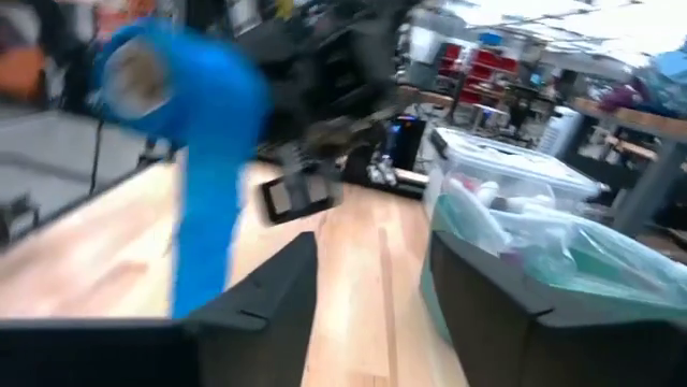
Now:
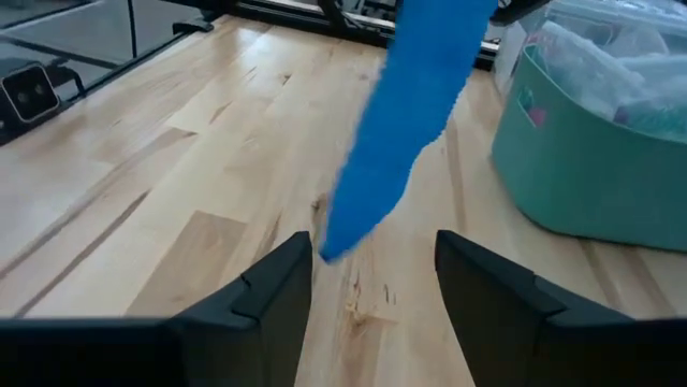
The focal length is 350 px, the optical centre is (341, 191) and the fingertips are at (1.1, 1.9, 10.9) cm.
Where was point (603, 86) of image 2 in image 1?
[491, 236]
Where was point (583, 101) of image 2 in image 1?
[480, 245]
